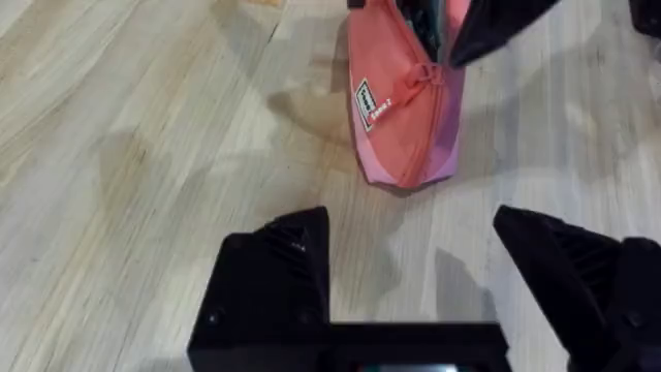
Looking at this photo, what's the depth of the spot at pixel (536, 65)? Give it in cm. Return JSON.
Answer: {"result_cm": 38.9}
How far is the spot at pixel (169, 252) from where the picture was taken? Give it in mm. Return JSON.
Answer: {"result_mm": 272}
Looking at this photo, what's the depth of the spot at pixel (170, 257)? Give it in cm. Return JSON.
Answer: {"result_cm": 27.0}
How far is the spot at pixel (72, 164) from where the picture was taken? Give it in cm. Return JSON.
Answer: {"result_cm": 29.5}
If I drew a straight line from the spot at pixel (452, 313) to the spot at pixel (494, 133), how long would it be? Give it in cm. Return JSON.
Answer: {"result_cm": 17.1}
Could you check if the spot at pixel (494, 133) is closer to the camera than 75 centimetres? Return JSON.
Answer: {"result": true}
